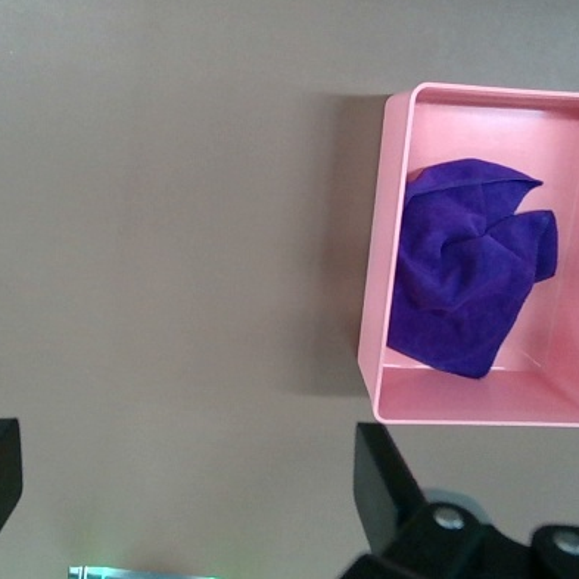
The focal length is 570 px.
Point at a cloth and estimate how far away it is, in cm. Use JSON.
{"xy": [472, 258], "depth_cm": 58.9}
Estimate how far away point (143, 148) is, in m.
0.58
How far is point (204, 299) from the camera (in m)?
0.62
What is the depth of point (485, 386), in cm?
61.8
